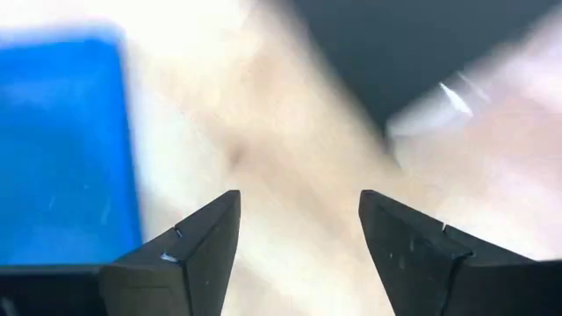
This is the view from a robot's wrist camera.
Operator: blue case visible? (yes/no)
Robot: yes
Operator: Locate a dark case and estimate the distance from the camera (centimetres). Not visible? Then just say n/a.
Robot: (421,44), 12.1 cm
